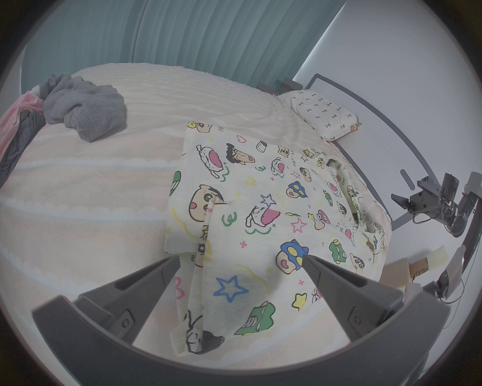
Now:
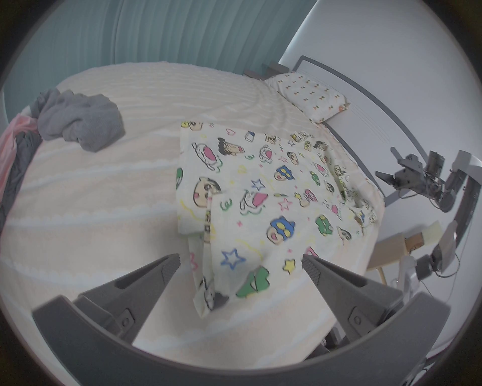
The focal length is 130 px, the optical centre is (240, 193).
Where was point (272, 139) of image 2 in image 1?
[285, 152]
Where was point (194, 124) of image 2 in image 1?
[202, 125]
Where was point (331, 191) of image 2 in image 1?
[344, 213]
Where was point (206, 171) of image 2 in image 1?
[210, 178]
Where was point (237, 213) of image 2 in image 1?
[241, 231]
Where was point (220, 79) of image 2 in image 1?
[234, 89]
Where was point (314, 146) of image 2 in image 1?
[326, 164]
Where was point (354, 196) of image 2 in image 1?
[365, 219]
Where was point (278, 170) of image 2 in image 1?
[290, 186]
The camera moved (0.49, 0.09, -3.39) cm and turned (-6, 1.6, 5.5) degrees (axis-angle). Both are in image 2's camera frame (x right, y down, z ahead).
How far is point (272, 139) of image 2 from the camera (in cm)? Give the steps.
Match in image 1: (285, 152)
Lens distortion: small
Without the rotation = (285, 152) rotated by (6, -1.6, -5.5) degrees = (278, 133)
Disparity in x = 278 - 272 = 6 px, too small to triangulate
Depth: about 33.8 cm
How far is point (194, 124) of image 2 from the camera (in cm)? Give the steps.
Match in image 1: (202, 125)
Lens distortion: too large to triangulate
Depth: about 23.7 cm
